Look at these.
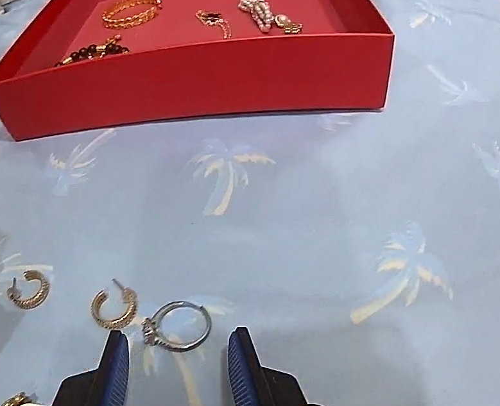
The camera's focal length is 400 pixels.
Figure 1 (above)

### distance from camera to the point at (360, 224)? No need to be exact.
0.17 meters

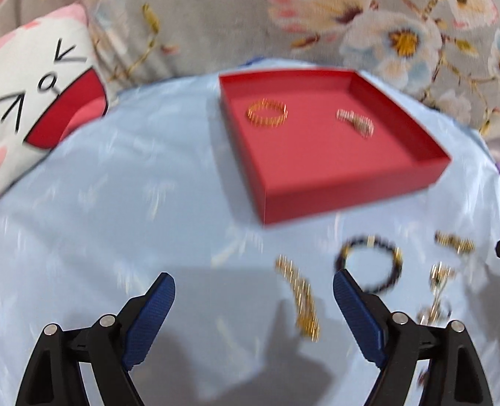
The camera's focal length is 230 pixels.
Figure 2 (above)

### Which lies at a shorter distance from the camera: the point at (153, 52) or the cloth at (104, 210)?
the cloth at (104, 210)

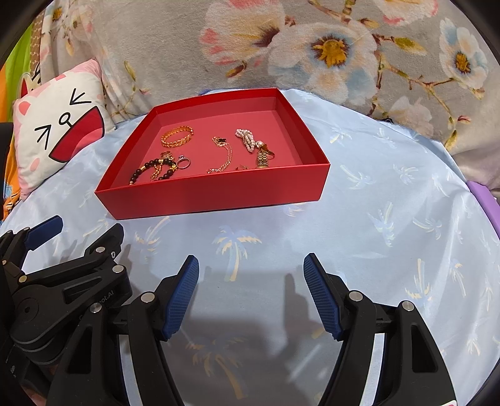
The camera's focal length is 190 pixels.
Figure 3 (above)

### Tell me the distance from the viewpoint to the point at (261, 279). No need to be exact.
0.14 meters

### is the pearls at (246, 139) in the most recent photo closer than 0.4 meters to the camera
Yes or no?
yes

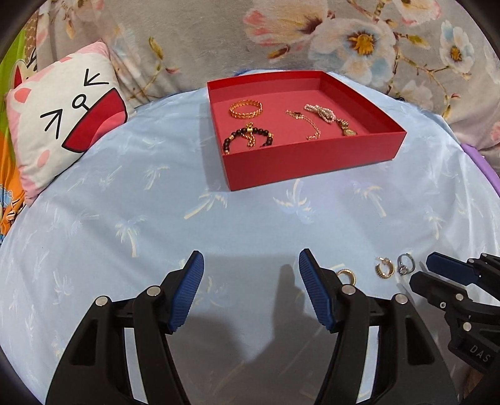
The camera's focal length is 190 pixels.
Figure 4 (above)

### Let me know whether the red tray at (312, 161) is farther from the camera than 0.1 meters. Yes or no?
yes

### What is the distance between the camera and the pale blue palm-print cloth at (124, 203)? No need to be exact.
0.20 meters

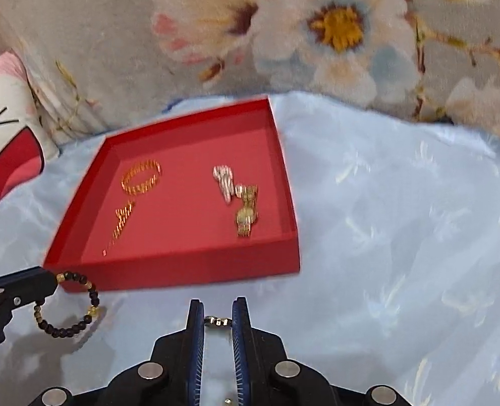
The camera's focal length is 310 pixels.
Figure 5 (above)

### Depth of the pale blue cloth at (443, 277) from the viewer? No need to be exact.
0.23 meters

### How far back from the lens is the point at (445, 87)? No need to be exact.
0.34 meters

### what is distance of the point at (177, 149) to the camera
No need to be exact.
0.44 meters

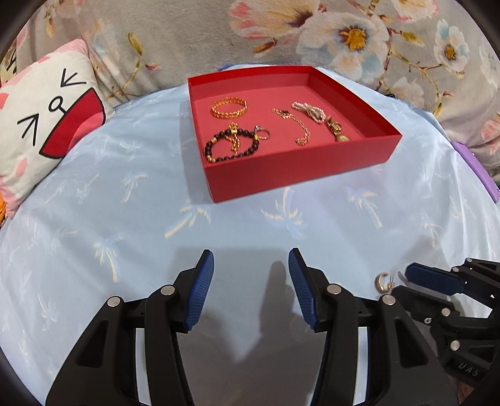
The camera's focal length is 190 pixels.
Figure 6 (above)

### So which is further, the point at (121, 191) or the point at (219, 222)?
the point at (121, 191)

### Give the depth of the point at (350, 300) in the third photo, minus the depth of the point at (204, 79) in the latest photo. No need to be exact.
-0.21 meters

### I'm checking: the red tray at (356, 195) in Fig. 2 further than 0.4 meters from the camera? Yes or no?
no

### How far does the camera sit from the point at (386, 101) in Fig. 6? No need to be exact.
0.30 meters

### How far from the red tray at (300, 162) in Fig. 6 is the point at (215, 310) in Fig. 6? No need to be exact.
0.14 meters

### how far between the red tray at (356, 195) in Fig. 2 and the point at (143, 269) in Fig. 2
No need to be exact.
0.19 meters

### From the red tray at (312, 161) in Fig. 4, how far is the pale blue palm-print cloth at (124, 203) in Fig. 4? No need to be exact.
0.22 meters

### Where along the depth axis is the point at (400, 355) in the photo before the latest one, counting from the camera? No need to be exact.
0.19 meters

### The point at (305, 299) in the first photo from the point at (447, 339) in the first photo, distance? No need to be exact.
0.06 meters

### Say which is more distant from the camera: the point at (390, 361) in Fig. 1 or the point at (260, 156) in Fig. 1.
the point at (260, 156) in Fig. 1

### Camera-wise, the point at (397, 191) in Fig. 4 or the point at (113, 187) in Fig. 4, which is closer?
the point at (397, 191) in Fig. 4

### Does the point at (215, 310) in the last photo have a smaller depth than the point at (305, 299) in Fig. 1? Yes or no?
yes

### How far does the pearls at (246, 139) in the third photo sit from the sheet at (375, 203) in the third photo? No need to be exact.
0.19 meters

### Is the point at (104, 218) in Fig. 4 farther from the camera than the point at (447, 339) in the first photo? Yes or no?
yes

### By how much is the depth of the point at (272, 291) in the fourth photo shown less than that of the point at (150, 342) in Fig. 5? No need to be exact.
0.10 meters

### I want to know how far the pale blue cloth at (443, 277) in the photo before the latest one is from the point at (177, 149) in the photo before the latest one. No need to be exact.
0.38 meters

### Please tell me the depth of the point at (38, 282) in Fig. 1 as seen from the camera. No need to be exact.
0.15 meters

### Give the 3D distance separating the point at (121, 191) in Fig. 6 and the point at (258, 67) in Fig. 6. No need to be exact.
0.31 meters

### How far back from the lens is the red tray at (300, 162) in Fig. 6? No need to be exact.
0.17 meters

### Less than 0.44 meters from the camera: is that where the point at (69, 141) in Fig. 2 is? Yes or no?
yes

